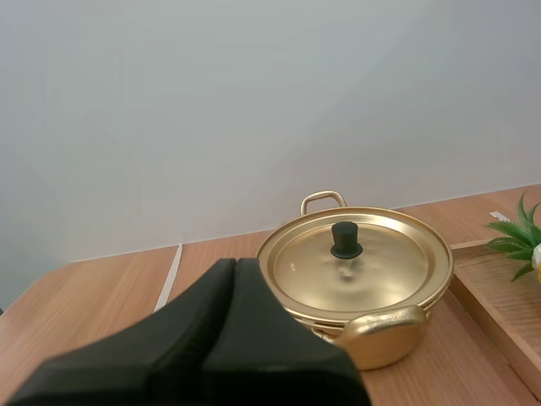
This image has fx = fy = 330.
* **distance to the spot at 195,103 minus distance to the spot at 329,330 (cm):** 20.2
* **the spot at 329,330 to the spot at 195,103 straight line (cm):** 33.2
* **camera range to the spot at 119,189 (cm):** 47.8
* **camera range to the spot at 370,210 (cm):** 35.6
